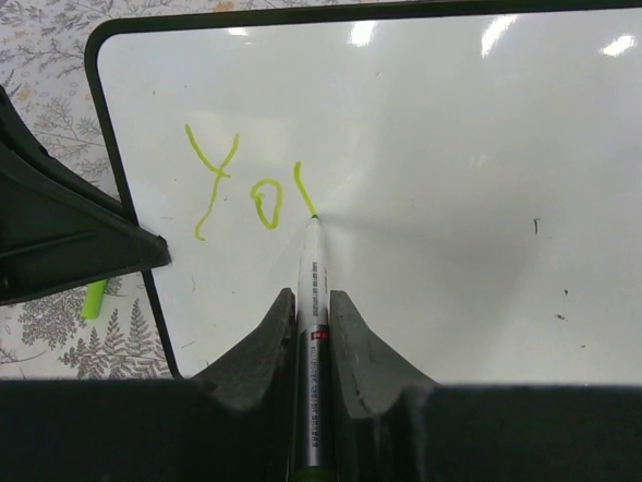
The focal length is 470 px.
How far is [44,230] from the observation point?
22.5 cm

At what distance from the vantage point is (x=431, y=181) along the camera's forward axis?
207 mm

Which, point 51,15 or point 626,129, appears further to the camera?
point 51,15

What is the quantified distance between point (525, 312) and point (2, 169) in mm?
253

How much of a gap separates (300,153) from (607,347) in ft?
0.579

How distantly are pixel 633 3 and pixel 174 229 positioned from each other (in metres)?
0.211

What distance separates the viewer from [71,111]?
0.449 meters

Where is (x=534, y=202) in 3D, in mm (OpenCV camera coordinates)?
(93, -17, 205)

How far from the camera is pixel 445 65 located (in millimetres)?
182

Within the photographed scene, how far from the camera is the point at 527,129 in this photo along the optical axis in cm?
19.2

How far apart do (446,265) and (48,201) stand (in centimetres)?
19.2

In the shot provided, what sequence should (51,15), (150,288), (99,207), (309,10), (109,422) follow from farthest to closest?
1. (51,15)
2. (150,288)
3. (99,207)
4. (309,10)
5. (109,422)

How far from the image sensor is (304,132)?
203 millimetres

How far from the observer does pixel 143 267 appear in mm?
238

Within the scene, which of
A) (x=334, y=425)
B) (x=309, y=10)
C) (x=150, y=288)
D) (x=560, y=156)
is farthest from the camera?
(x=150, y=288)

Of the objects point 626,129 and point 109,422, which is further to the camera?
point 626,129

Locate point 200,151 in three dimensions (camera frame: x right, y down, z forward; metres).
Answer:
(-0.053, -0.040, 0.207)

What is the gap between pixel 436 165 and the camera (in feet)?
0.667

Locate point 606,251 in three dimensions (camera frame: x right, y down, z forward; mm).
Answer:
(128, 5, 211)

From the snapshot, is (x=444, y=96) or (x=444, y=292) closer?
(x=444, y=96)

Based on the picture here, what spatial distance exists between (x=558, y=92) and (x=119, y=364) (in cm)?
31.6

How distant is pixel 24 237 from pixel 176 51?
0.119m

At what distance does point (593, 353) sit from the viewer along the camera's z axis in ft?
0.761
